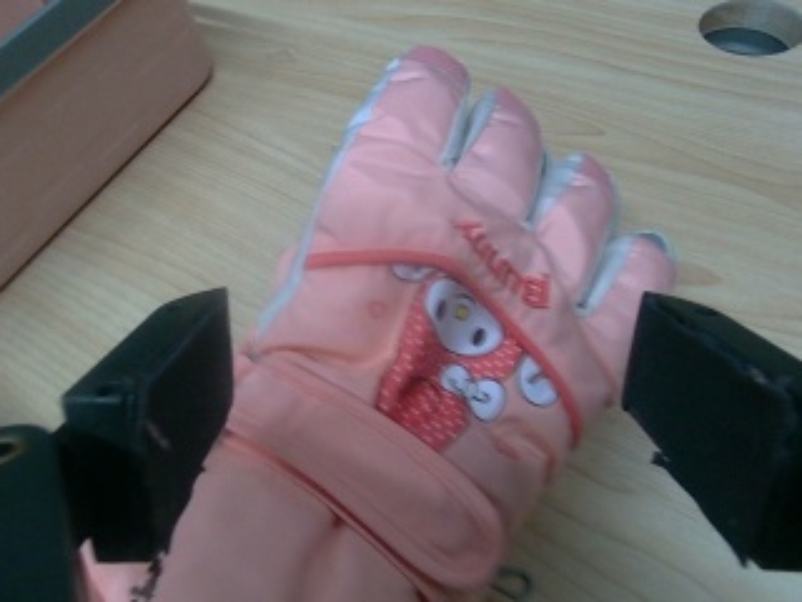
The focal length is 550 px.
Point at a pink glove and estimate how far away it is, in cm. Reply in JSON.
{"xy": [432, 359], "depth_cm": 13.1}
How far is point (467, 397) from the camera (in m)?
0.131
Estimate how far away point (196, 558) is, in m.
0.096
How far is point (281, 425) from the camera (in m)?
0.115
